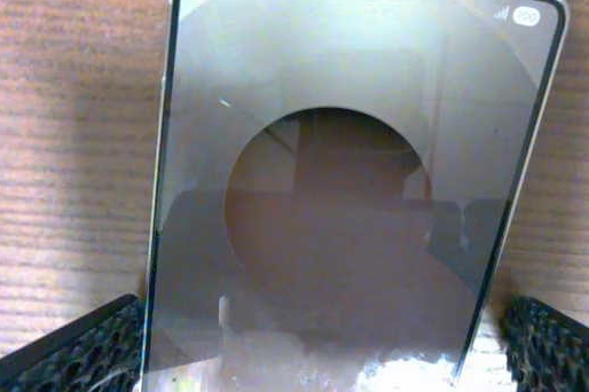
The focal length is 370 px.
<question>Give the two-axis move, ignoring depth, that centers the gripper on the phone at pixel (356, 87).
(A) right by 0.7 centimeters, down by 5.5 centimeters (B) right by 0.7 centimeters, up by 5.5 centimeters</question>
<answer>B</answer>
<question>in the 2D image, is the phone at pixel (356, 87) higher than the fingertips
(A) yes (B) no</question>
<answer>A</answer>
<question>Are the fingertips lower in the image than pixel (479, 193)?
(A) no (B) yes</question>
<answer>B</answer>
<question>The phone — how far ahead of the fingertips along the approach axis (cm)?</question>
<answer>1.3 centimeters</answer>
